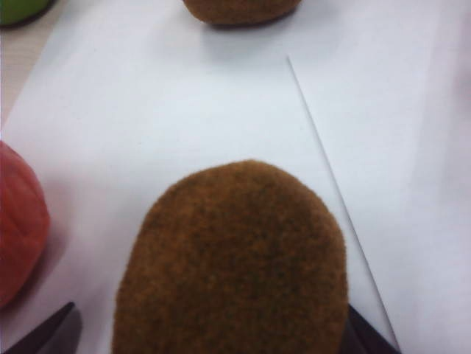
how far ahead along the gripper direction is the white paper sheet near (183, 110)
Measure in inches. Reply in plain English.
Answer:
Along the gripper's pointing direction, the white paper sheet near (183, 110) lies ahead of the fingertips by 3.8 in.
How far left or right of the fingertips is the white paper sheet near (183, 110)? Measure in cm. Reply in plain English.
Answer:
The side-to-side move that centers the gripper on the white paper sheet near (183, 110) is 2.1 cm left.
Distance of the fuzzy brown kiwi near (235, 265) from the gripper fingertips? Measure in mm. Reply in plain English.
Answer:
Straight-line range from the fingertips to the fuzzy brown kiwi near (235, 265): 31 mm.
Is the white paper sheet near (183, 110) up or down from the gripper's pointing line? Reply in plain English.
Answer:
In the tool frame, pointing straight at the white paper sheet near (183, 110) requires the gripper to move up.
